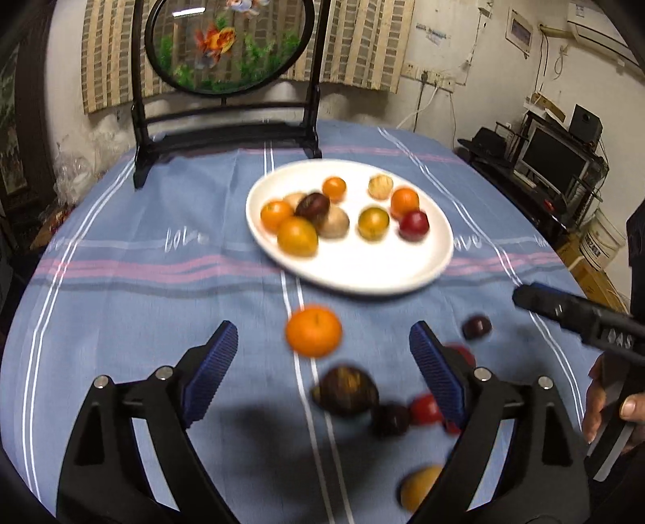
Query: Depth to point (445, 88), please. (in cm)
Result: roughly 96.0 cm
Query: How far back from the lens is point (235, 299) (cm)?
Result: roughly 21.0 cm
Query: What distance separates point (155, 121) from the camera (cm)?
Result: roughly 33.1 cm
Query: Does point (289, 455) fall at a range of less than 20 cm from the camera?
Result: yes
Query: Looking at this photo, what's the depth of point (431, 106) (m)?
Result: roughly 1.029 m
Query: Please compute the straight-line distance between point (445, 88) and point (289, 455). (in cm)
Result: roughly 147.0 cm
